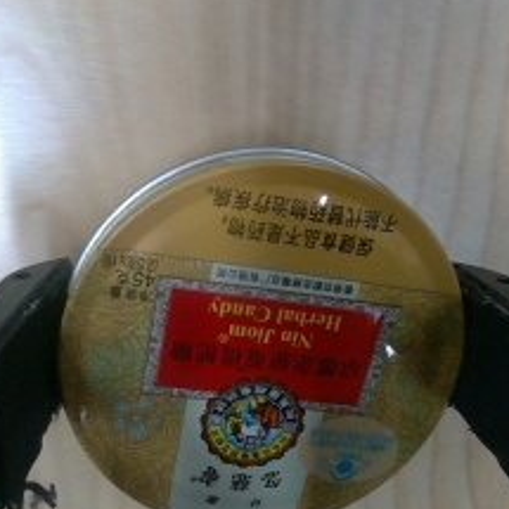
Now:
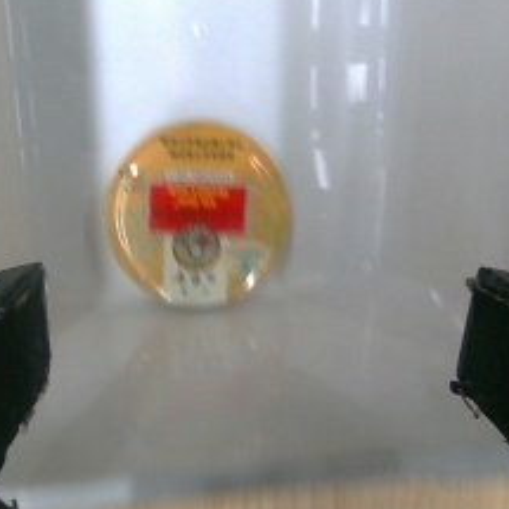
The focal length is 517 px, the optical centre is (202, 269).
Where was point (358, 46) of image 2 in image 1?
out of view
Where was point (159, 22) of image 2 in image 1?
out of view
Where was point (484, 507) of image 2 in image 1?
out of view
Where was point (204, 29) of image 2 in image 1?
out of view
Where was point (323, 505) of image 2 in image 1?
hidden
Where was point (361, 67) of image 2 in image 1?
out of view
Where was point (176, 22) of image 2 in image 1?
out of view
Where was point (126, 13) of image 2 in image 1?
out of view
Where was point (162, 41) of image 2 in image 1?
out of view
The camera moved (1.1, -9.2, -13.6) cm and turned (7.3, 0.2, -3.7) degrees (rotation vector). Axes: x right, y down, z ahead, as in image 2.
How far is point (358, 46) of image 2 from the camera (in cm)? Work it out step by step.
Match in image 1: out of view, so can't triangulate
Depth by eye: about 21.2 cm
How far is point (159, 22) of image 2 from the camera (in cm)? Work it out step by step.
Match in image 1: out of view, so can't triangulate
Depth by eye: about 20.4 cm
